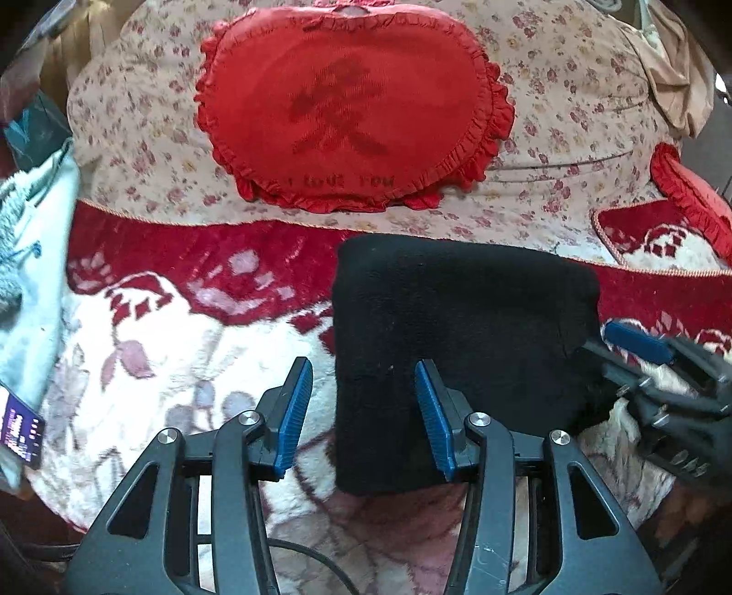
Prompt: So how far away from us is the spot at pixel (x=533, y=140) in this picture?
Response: About 0.357 m from the camera.

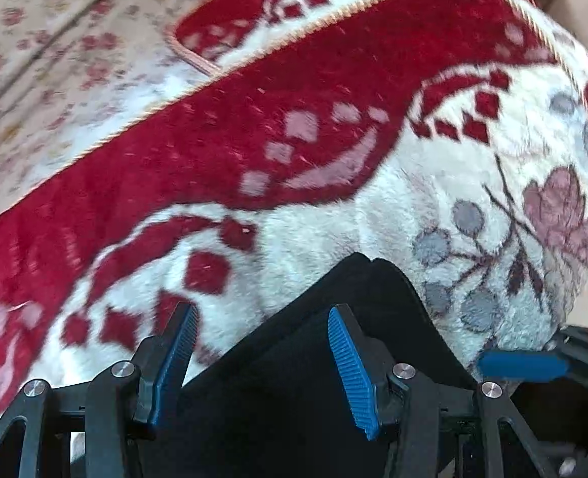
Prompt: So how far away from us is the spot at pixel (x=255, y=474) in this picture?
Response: About 0.105 m from the camera.

